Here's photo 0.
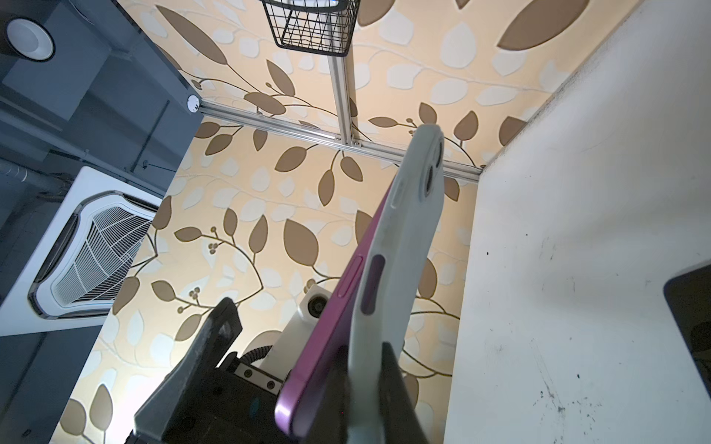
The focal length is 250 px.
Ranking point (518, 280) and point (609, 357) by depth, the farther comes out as point (518, 280).
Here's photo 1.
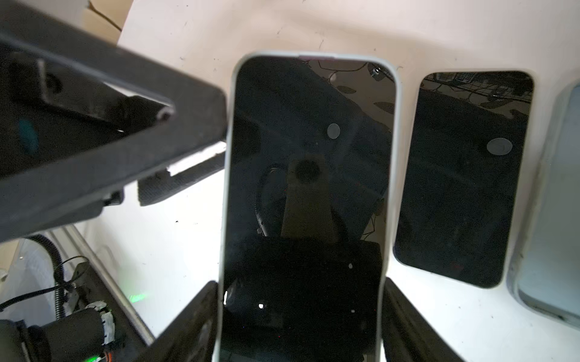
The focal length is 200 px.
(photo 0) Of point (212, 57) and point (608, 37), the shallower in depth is point (608, 37).
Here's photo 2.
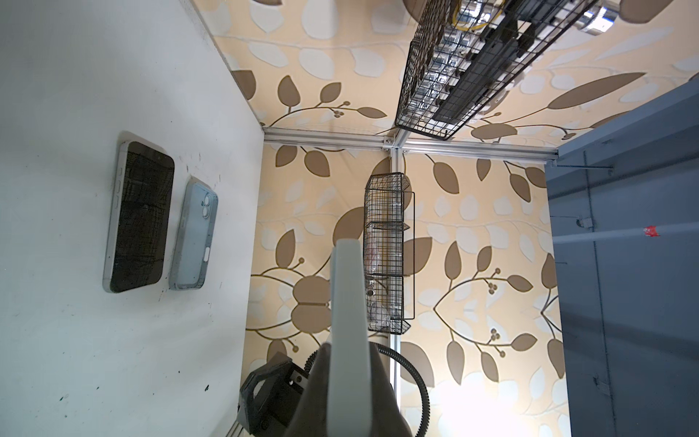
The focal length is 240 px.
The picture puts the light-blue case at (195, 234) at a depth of 378 mm.
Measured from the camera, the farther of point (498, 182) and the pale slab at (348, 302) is point (498, 182).
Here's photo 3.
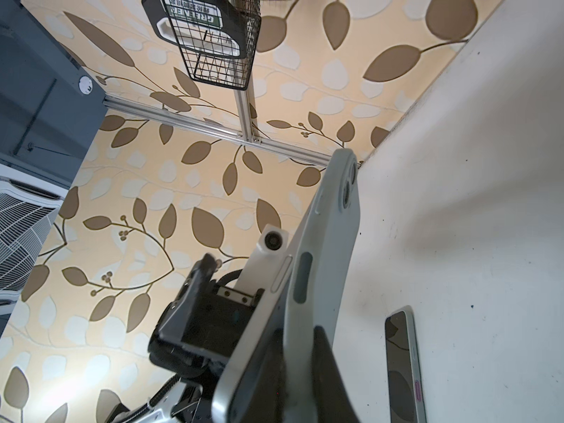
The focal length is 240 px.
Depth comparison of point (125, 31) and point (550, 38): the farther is point (125, 31).
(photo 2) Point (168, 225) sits 322 mm from the camera.
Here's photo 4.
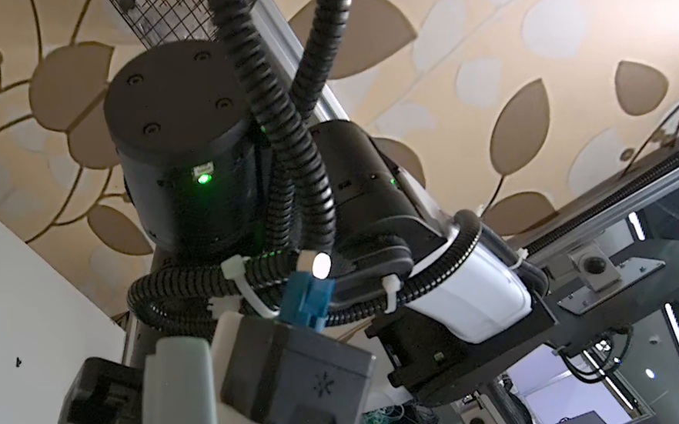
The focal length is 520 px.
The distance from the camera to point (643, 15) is 755 mm.
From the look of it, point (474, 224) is 346 mm from the camera.
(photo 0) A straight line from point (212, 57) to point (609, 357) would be 907 mm long.
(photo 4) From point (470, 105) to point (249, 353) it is 664 mm.
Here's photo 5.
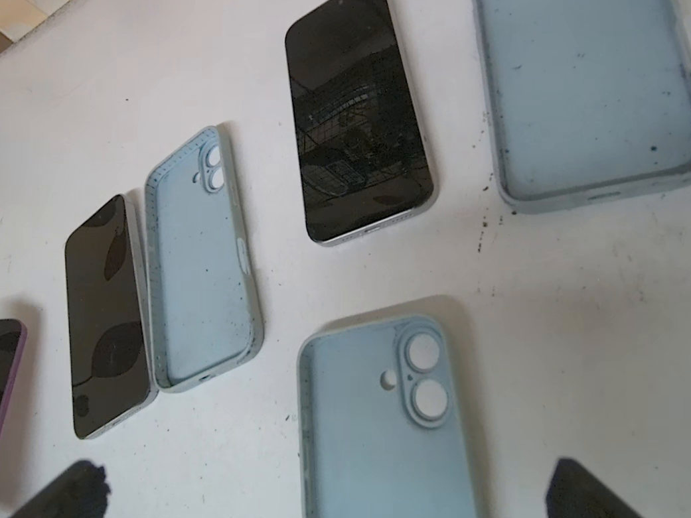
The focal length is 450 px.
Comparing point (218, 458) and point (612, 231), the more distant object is point (218, 458).
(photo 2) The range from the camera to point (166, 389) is 333 mm.
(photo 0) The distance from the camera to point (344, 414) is 63 mm.
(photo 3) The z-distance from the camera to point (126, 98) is 878 mm.
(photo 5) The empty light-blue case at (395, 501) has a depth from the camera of 186 mm.
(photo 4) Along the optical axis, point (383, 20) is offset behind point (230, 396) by 552 mm.
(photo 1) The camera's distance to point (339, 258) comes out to 87 mm.
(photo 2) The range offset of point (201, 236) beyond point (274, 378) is 150 mm.
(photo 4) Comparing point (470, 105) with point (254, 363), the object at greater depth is point (470, 105).
